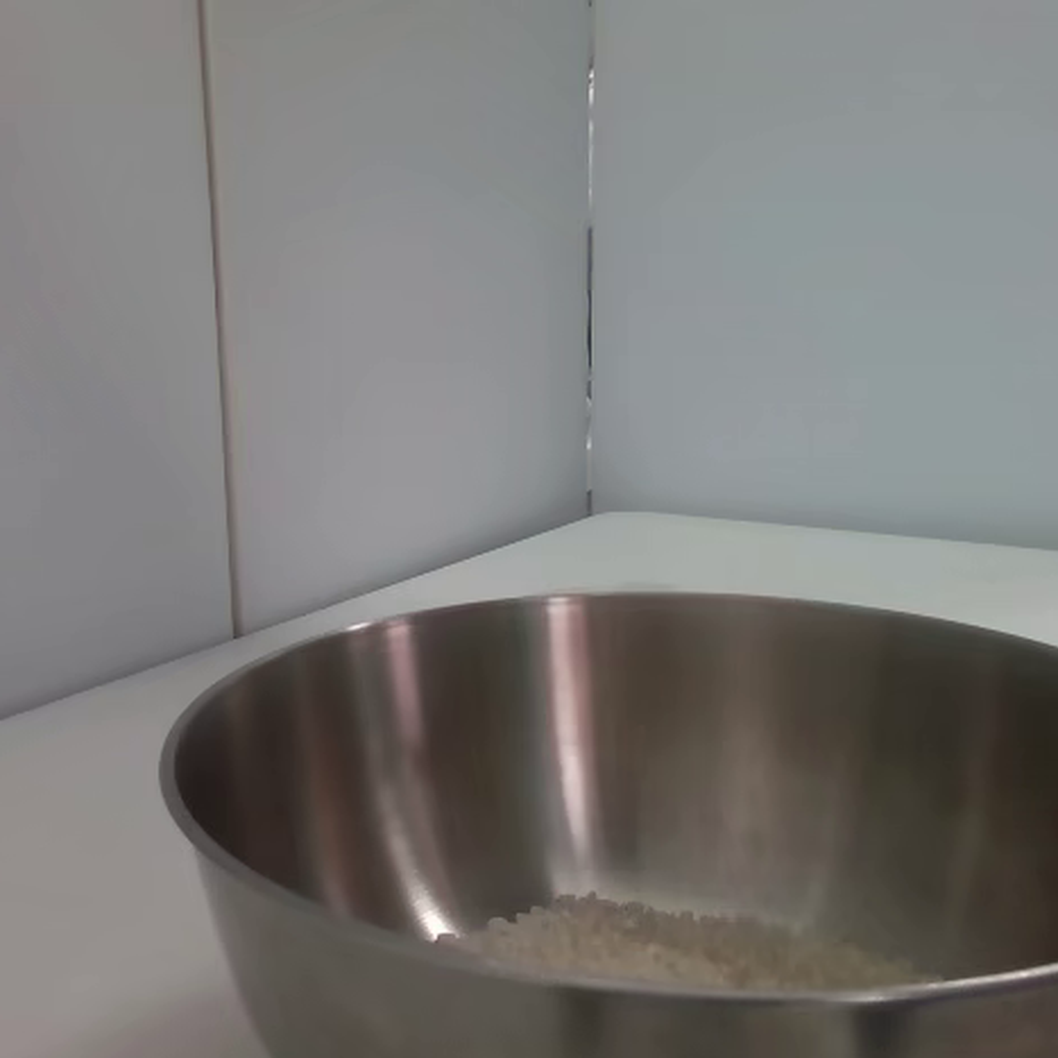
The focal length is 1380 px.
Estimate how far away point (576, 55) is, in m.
0.927
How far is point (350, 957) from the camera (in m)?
0.215
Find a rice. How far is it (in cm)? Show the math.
Pixel: (660, 939)
Endpoints: (488, 925), (936, 976)
Size in pixels = √((936 - 488)² + (976 - 925)²) = 451 px
Real size ≈ 11.4 cm
Distance = focal length · real size / size in pixels = 1380 · 11.4 / 451 = 34.9 cm
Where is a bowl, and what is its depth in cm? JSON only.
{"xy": [660, 748], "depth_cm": 39.3}
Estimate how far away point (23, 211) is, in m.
0.571
